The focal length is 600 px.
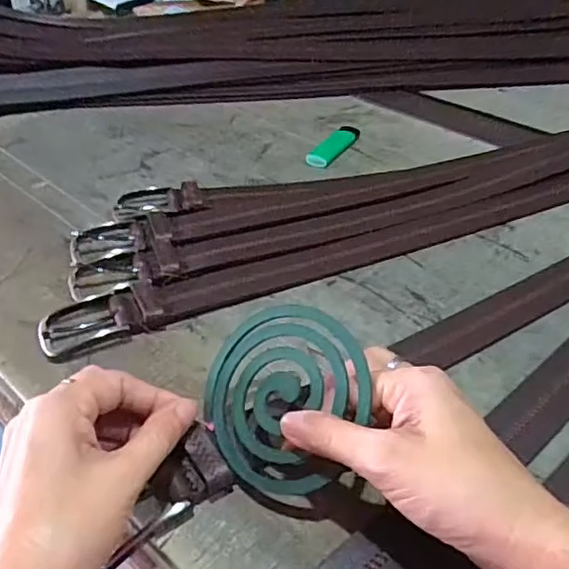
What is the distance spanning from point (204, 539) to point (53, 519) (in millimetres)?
85

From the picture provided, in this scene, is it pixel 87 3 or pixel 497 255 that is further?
pixel 87 3

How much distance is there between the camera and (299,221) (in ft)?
1.657

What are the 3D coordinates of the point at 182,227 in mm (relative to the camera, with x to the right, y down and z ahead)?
(-81, -45, 476)

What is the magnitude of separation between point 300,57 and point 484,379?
0.578 metres

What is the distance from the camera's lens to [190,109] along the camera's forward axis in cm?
69.2

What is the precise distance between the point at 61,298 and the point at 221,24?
22.33 inches

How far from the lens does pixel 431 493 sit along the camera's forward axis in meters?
0.240

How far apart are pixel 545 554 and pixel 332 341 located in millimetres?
131

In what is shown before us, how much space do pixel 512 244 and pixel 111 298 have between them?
1.047 feet

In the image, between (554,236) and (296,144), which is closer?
(554,236)

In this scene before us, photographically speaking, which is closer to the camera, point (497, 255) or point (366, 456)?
point (366, 456)

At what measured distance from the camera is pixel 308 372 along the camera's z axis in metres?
0.305

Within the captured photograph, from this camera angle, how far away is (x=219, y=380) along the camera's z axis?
1.088 ft

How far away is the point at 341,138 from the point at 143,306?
327 millimetres

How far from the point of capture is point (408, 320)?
415mm

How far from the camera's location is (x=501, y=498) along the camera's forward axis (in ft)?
0.756

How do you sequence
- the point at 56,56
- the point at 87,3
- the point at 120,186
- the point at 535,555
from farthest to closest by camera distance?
the point at 87,3 → the point at 56,56 → the point at 120,186 → the point at 535,555

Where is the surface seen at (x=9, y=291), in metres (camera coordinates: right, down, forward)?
(-0.200, 0.005, 0.433)

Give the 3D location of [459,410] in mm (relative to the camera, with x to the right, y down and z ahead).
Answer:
(75, 54, 257)

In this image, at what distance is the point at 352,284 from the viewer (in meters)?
0.446

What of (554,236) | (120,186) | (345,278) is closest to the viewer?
(345,278)

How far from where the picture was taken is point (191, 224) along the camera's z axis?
18.89 inches
